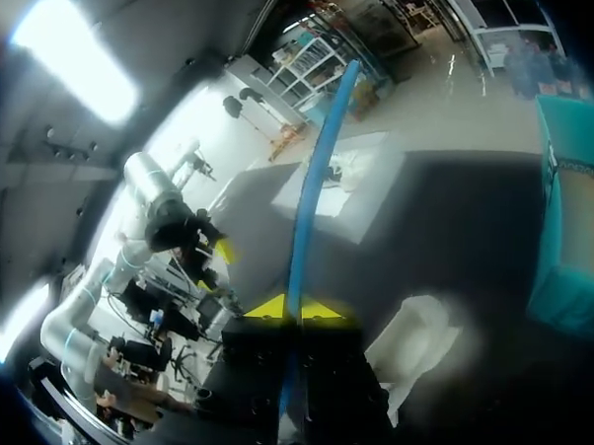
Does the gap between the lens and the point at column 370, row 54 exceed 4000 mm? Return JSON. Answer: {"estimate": false}
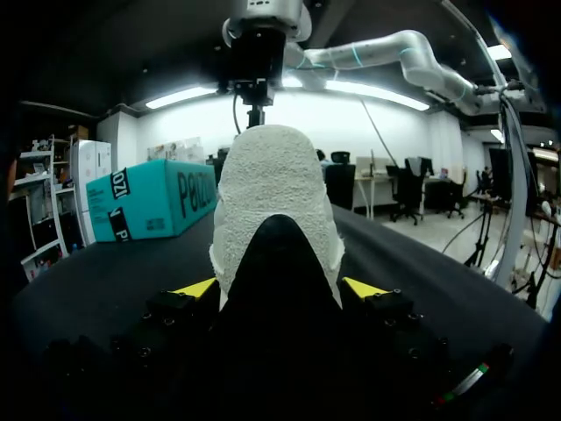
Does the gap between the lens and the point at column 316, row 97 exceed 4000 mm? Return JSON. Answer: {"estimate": false}
